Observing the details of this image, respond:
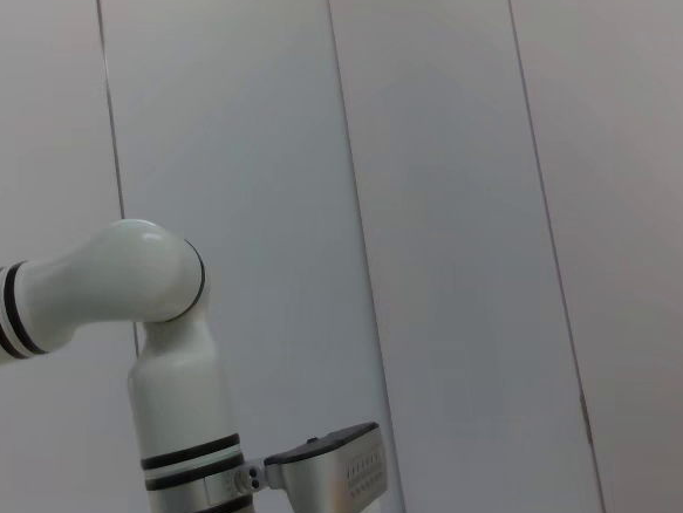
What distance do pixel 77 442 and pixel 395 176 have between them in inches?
20.84

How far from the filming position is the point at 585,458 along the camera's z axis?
0.706 meters

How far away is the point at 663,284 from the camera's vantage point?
60.9 cm

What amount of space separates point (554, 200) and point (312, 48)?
21.23 inches

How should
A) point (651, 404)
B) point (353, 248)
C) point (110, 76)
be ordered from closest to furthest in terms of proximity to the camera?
point (651, 404) → point (110, 76) → point (353, 248)

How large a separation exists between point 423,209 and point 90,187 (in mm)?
427

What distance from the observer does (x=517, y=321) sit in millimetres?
783

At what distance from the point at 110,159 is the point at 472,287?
49.2 cm

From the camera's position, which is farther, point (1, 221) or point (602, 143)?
point (1, 221)

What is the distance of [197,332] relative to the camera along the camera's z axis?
0.468 meters

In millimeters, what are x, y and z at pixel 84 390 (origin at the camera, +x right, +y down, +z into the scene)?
(-310, 162, 875)

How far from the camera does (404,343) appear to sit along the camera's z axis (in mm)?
1004

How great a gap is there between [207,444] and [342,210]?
676 millimetres

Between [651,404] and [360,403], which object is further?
[360,403]

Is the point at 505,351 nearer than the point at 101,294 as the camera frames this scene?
No

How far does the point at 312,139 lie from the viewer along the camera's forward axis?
42.57 inches

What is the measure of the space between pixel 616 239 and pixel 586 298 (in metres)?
0.069

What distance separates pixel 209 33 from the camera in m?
1.027

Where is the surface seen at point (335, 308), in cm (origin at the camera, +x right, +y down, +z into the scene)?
(-0.9, 7.8, 105.5)

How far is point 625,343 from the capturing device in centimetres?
65.0

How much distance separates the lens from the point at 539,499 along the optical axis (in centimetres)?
77.1

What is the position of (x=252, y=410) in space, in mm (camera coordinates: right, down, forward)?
(-121, 209, 971)

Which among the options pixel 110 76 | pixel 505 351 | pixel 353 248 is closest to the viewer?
pixel 505 351
